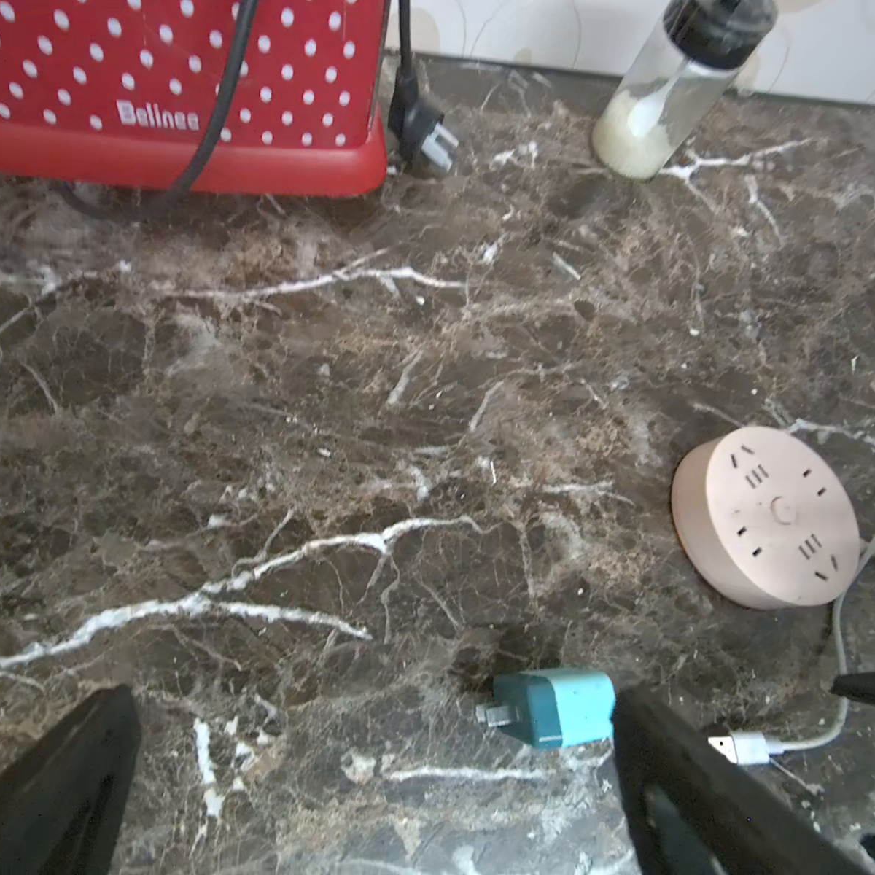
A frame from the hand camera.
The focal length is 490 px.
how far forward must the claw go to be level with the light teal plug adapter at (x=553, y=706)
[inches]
3.3

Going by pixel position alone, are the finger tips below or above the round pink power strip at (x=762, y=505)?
Below

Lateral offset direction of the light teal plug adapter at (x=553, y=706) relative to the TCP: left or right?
right

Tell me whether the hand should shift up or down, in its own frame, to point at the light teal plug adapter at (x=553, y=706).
down

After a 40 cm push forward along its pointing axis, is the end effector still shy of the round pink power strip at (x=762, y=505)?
No

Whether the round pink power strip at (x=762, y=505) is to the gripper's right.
Yes

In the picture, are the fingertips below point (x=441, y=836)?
No

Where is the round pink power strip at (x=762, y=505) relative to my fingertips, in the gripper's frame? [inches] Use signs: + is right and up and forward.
(9.1, -3.0, 7.0)

